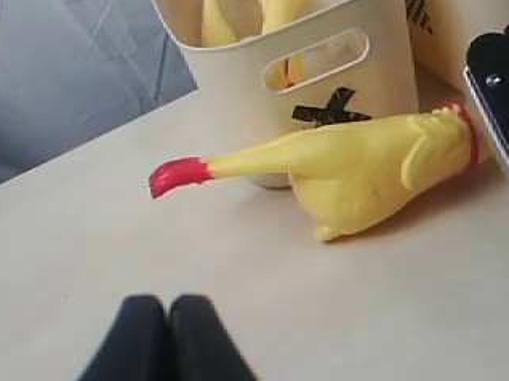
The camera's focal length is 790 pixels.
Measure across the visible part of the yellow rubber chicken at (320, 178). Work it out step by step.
Real span: about 8.1 cm
Edges: (309, 130), (334, 237)
Span in the image = sqrt((334 - 309)^2 + (237 - 130)^2) = 110 px
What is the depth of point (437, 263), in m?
0.52
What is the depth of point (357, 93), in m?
0.59
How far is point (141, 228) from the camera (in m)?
0.66
